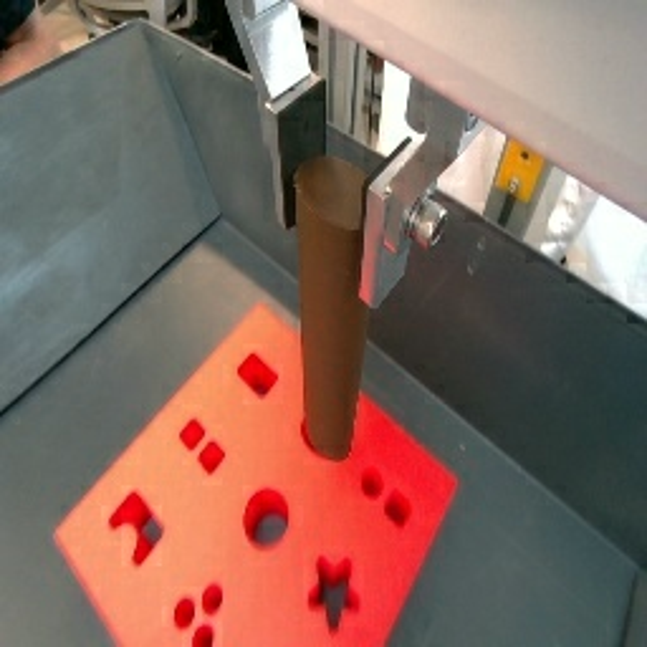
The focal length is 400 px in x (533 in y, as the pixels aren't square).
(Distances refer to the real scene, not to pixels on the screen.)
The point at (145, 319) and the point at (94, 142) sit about seven inches from each other.
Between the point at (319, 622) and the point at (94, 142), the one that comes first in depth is the point at (319, 622).
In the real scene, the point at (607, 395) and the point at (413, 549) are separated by seven inches, point to point.
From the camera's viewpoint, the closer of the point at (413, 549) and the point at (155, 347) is the point at (413, 549).
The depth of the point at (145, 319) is eighteen inches.
